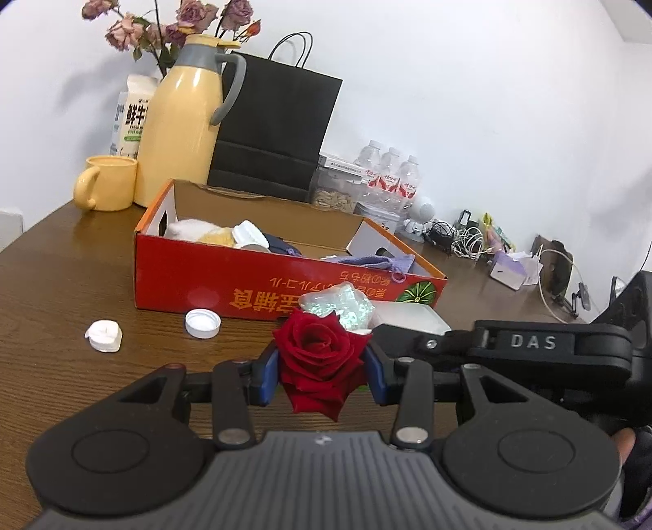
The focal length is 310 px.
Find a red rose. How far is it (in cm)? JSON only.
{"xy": [322, 369], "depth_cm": 12.4}
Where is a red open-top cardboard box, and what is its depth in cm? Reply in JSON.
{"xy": [177, 277], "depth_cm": 22.7}
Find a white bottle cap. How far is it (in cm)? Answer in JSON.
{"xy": [202, 323], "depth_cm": 23.4}
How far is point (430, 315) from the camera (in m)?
0.303
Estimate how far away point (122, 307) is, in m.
0.225
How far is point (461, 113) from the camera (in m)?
0.782
